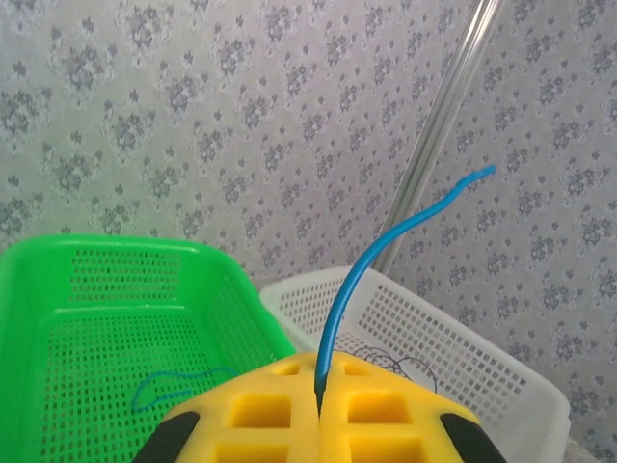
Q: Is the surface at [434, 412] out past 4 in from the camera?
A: Nope
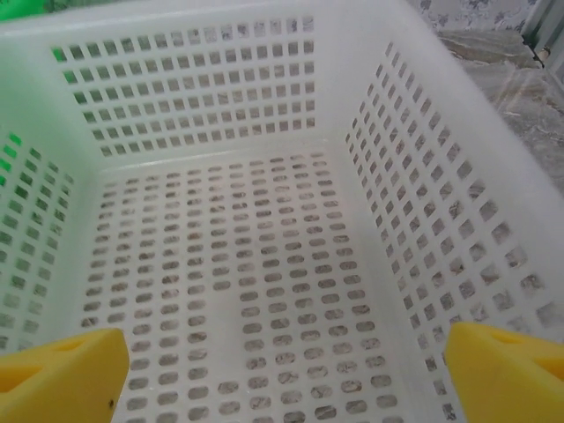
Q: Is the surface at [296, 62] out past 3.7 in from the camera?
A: Yep
